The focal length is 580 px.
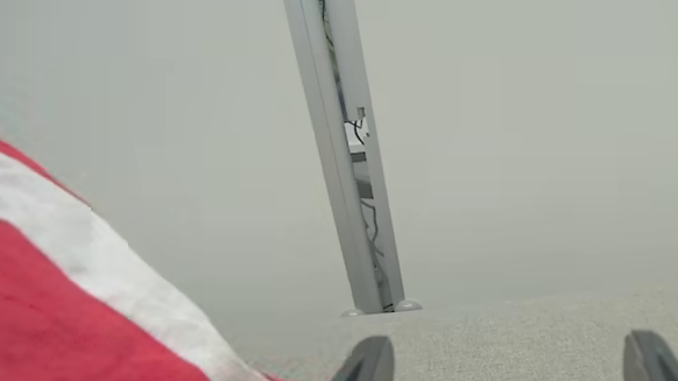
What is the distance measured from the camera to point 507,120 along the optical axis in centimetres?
69.5

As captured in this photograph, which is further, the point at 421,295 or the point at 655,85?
the point at 421,295

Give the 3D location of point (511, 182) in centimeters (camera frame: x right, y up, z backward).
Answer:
(21.2, 1.4, -71.1)

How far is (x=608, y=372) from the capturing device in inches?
12.39

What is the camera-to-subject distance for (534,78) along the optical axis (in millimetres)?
677

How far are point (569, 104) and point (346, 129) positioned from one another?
27.0cm

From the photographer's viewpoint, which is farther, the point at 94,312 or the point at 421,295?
the point at 421,295

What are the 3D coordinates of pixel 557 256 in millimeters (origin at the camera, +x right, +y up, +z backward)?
(282, -82, -723)

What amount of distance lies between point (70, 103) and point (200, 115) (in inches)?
5.67

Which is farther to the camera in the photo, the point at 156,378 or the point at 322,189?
the point at 322,189

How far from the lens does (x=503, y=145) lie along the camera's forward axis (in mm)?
703

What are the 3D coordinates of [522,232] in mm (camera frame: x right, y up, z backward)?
(232, -50, -725)

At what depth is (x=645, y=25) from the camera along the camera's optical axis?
63.4cm

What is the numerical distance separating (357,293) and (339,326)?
32.2cm

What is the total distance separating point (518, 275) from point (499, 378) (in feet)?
1.42

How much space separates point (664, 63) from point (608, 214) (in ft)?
0.63

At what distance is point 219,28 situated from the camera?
730 mm

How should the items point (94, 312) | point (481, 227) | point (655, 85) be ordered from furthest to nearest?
point (481, 227) → point (655, 85) → point (94, 312)

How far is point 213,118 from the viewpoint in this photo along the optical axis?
0.76 m

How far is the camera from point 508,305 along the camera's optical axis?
450 mm

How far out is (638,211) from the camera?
0.68 m

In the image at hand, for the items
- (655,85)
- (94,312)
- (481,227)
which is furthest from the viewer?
(481,227)

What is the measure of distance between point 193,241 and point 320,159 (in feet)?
0.65
